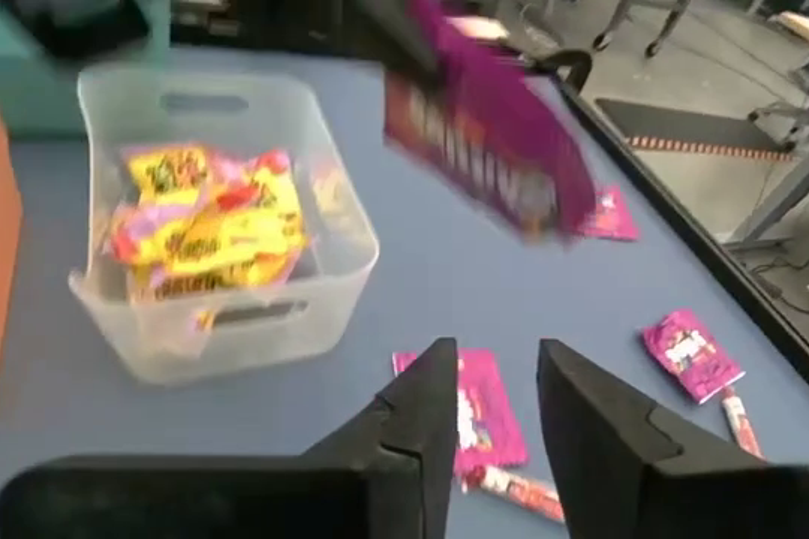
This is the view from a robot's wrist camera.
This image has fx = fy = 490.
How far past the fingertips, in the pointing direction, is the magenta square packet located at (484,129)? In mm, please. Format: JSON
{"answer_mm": 47}
